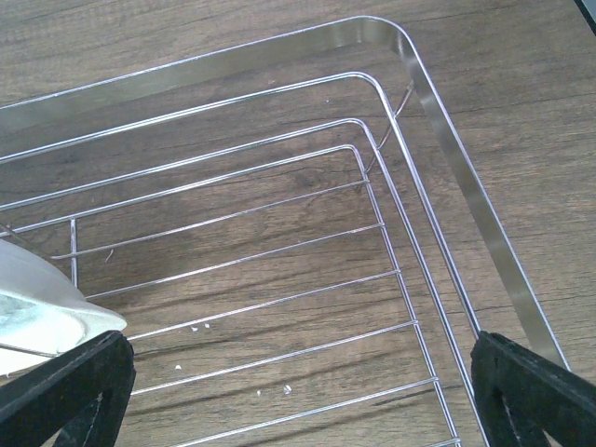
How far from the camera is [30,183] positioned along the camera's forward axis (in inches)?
11.13

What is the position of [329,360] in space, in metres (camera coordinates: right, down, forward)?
(0.020, 0.084, 0.221)

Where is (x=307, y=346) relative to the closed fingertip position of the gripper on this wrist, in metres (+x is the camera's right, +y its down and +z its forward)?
(0.006, 0.042, 0.130)

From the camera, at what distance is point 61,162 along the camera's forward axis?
287 millimetres

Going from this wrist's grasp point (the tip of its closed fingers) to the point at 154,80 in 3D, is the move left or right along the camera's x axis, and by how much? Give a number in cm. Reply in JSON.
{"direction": "left", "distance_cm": 6.7}

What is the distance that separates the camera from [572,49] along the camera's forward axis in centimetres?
28.4

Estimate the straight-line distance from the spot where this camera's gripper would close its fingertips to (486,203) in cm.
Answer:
8.6

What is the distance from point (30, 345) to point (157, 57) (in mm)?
247

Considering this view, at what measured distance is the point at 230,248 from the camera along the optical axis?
0.251 metres

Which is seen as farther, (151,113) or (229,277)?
(151,113)

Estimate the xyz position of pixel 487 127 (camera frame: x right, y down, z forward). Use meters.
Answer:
(0.141, -0.071, 0.266)

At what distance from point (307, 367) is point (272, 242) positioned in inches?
3.28

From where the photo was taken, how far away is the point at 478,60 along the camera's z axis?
287 millimetres

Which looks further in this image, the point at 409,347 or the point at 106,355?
the point at 409,347

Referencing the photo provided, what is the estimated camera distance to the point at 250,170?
0.782 ft

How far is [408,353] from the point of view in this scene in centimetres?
21.9

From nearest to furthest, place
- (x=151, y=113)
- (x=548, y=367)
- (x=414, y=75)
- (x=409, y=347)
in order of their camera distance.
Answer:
1. (x=548, y=367)
2. (x=414, y=75)
3. (x=409, y=347)
4. (x=151, y=113)

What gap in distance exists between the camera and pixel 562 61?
0.921 ft

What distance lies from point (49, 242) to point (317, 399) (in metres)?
0.219

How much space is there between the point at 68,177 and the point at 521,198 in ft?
1.096

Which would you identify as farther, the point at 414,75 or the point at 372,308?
the point at 372,308

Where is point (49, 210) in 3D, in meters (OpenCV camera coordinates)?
(-0.187, -0.009, 0.273)

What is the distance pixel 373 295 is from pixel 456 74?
188mm

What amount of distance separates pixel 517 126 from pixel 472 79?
5.1 cm

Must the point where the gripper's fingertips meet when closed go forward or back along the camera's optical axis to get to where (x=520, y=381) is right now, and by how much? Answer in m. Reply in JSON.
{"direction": "back", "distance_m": 0.022}

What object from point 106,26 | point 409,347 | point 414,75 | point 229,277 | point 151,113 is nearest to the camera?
point 414,75

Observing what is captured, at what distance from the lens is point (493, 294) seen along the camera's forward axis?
0.226m
